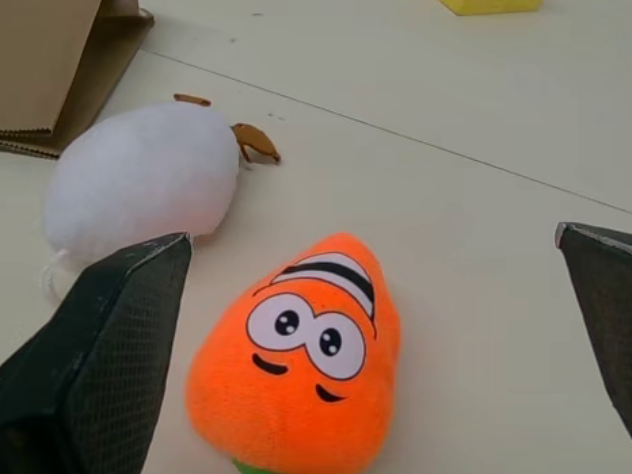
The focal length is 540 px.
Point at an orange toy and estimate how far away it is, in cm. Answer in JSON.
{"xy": [305, 358], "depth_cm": 14.9}
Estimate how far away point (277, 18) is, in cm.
39.3
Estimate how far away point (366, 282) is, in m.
0.180
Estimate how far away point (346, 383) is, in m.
0.150
